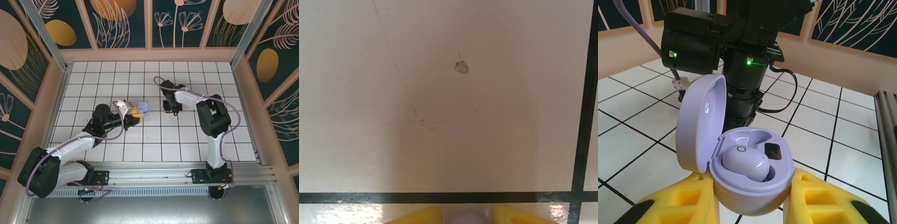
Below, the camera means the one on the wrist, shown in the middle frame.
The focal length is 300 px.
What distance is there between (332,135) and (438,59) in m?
0.039

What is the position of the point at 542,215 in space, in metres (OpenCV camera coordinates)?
(0.031, 0.034, 0.095)

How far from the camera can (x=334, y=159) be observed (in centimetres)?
9.1

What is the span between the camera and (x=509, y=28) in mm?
79

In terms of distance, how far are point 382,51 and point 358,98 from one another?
0.015 metres

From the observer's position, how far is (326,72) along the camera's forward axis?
3.29 inches

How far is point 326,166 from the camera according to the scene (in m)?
0.091

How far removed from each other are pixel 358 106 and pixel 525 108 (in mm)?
48

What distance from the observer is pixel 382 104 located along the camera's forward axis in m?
0.086

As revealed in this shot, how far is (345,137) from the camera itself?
0.089m

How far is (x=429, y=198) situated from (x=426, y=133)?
0.022 meters

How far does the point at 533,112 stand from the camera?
3.36 inches

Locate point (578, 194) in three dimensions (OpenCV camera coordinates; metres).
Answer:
(0.042, 0.027, 0.093)

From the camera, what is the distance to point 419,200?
9.4 centimetres

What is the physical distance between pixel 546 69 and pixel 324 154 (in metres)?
0.070

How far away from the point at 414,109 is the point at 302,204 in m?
0.049

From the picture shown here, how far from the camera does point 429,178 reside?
0.092m

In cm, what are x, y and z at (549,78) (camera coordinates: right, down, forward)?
(2.9, -0.9, 8.3)
